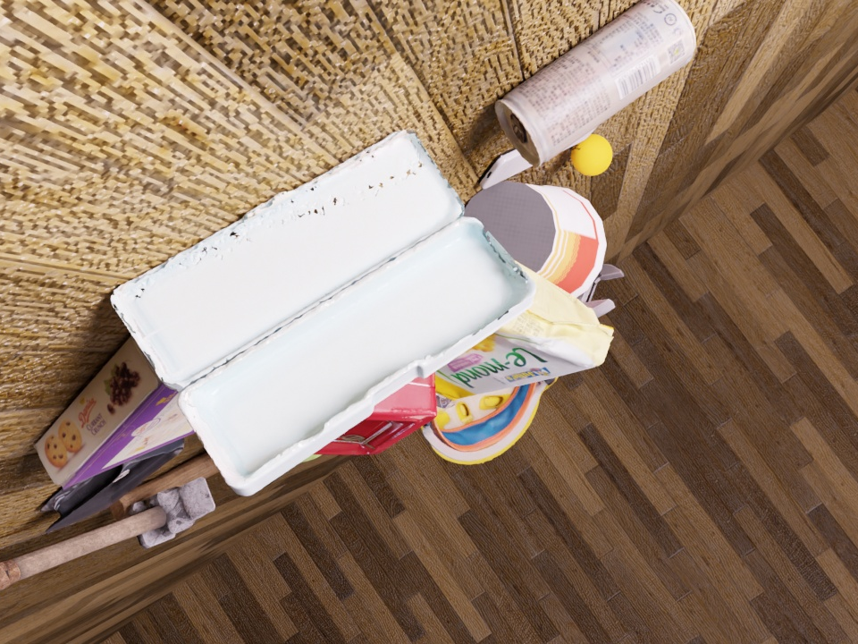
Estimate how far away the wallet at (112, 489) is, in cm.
74.7
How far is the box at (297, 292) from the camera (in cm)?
45.3
